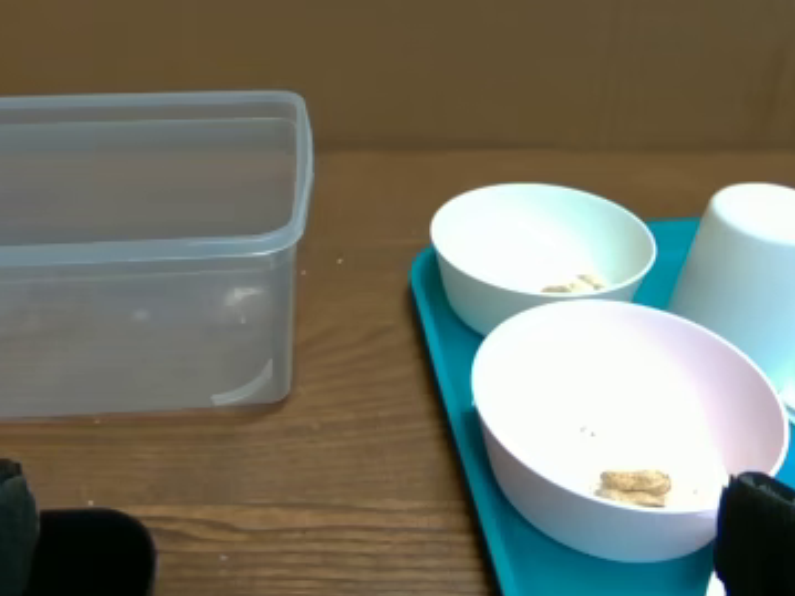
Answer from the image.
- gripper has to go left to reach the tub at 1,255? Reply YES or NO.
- YES
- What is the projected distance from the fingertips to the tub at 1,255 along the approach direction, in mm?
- About 178mm
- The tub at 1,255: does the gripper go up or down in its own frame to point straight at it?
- Down
